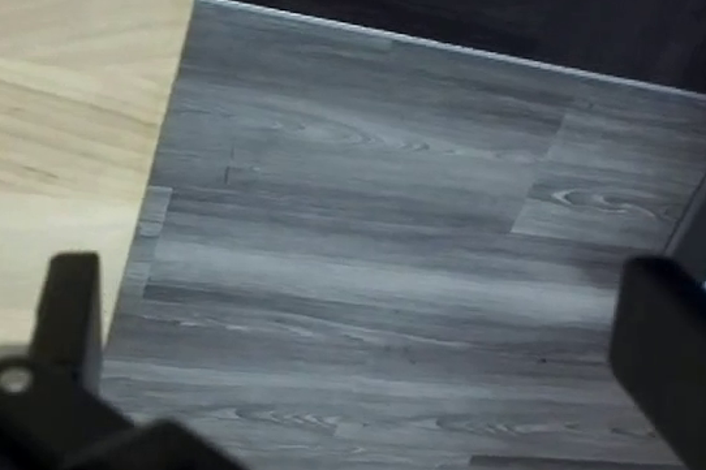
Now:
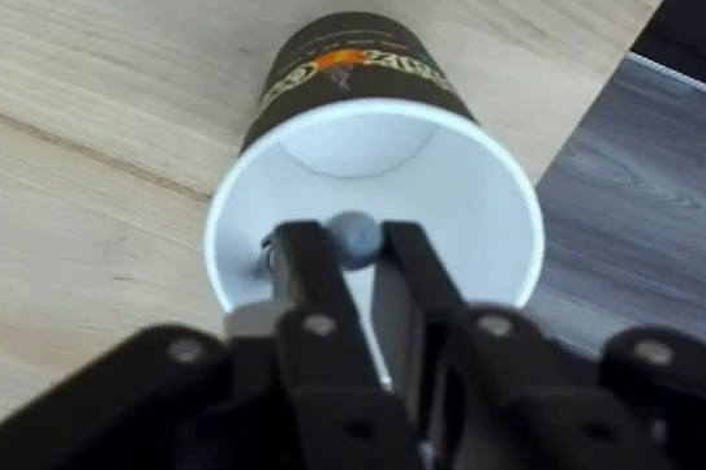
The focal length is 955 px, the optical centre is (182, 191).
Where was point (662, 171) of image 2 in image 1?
[387, 123]
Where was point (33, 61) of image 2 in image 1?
out of view
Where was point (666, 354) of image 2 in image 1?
on the gripper
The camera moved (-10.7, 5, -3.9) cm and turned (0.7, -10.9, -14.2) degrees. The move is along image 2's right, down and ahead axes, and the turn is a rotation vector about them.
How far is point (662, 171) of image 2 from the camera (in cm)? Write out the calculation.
In image 1: (387, 123)
Lens distortion: small
Without the rotation = (387, 123) rotated by (-0.7, 10.9, 14.2) degrees = (596, 210)
Shift in x = 596 - 662 = -66 px
Pixels from centre = 596 - 182 = 414 px
Depth = (focal length * move right - pixels from centre * move ahead) / shift = (955 * (-10.7) - 414 * (-3.9)) / (-66) = (-10218.5 - (-1614.6)) / (-66) = -8603.9 / (-66) = 130.4 cm
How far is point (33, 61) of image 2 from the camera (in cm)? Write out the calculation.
In image 1: out of view, so can't triangulate
Depth ≈ 35.1 cm
